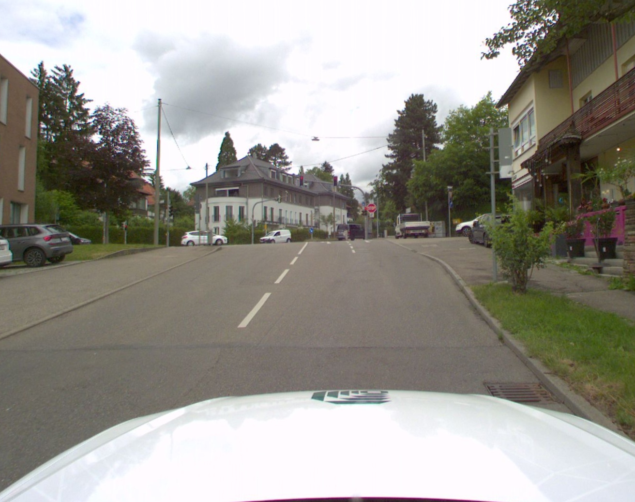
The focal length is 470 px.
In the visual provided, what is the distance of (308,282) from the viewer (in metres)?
11.3

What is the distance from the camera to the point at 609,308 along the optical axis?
7.30 meters

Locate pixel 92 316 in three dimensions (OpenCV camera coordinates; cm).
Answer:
(-387, 109, 851)

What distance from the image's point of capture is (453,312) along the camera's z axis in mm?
7554

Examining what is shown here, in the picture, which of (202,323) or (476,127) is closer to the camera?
(202,323)

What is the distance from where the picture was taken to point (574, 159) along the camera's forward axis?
14.8m

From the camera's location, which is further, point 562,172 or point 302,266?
point 562,172

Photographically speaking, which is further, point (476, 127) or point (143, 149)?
point (476, 127)

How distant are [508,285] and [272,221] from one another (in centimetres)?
6751

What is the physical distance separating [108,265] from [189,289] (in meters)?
7.98

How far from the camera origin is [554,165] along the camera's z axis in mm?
18653

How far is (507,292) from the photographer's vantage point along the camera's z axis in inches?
306

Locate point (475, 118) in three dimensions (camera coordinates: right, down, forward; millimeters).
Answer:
(13479, -11087, 38182)

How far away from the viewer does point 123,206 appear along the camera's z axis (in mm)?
26358

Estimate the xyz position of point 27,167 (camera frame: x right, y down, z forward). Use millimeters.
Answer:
(-16838, -4926, 28212)

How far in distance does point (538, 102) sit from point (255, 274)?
14062 millimetres

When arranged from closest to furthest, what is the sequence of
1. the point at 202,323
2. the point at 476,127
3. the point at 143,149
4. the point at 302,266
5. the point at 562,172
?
the point at 202,323 < the point at 302,266 < the point at 562,172 < the point at 143,149 < the point at 476,127

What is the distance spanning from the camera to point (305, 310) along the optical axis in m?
7.93

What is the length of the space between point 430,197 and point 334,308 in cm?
3480

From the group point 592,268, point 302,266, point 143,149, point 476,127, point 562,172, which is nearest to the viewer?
point 592,268

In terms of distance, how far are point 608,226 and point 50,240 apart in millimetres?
17528

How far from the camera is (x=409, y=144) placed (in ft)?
169

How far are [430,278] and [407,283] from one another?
102 centimetres
